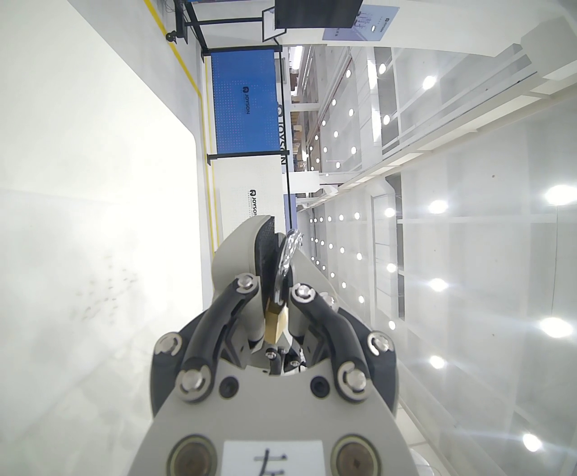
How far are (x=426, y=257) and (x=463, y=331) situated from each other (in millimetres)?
2202

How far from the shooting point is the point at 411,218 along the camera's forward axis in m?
6.66

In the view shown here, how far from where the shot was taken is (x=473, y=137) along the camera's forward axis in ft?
15.62

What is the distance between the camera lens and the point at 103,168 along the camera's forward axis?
269 millimetres

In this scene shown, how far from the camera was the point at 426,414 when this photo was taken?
685.7cm

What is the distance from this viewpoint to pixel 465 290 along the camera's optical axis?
17.825 ft

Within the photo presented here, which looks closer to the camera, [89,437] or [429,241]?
[89,437]

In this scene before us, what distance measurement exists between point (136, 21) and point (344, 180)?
25.714 ft

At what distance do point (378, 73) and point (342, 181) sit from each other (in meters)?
3.58

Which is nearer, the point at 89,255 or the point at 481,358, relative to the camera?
the point at 89,255

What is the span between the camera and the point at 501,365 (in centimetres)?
474.9

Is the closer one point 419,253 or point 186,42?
point 186,42

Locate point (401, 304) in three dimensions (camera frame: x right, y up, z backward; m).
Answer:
(4.249, -2.312, -7.470)

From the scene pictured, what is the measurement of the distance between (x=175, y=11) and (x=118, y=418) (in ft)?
9.47

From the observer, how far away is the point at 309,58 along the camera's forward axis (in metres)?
7.96

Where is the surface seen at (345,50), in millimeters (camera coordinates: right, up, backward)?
(2160, 6240, -6866)

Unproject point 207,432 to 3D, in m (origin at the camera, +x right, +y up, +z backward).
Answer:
(-0.024, -0.063, -0.067)

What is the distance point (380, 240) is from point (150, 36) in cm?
803.8

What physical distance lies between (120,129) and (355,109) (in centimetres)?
901.9

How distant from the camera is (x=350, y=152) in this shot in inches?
322.82

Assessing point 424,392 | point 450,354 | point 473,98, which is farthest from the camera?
point 424,392

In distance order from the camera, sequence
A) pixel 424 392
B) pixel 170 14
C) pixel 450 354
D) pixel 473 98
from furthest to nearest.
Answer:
pixel 424 392
pixel 450 354
pixel 473 98
pixel 170 14

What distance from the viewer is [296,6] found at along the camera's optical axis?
6.144ft
